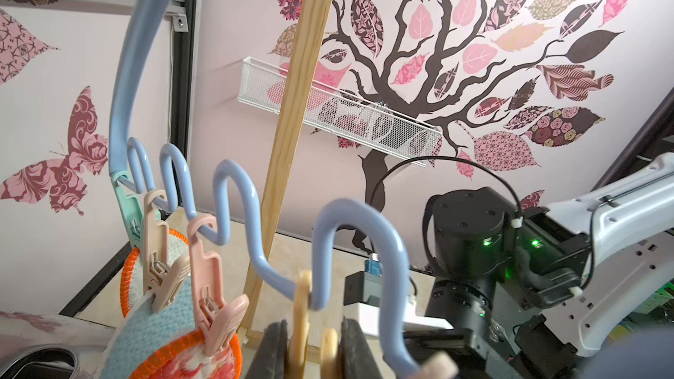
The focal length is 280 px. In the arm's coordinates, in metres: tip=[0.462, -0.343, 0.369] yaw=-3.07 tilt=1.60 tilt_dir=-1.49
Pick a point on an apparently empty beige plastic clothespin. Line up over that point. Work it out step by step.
Apparently empty beige plastic clothespin: at (304, 308)
Where the gripper would land: (309, 338)
Offset right in the picture ≈ -0.006 m
Offset up in the picture ≈ -0.008 m, after correcting for the viewing angle (in raw pixels, the point is above the landing spot)
Picture right, in the arm's axes = (cos(yaw), sin(yaw)) = (cos(-3.07), sin(-3.07)) = (-0.997, -0.072)
Picture up, in the arm's axes = (-sin(yaw), cos(yaw)) = (0.072, -0.997)
Move = offset right × picture right + offset up × picture up = -0.006 × (-0.997, -0.072) + (-0.008) × (0.072, -0.997) = (0.005, 0.008) m
Goal = tip + move = (0.462, -0.343) + (0.005, 0.008) = (0.467, -0.335) m
Distance to move = √(0.005² + 0.008²) = 0.009 m
Lined up already (within 0.02 m)? 0.009 < 0.02, so yes
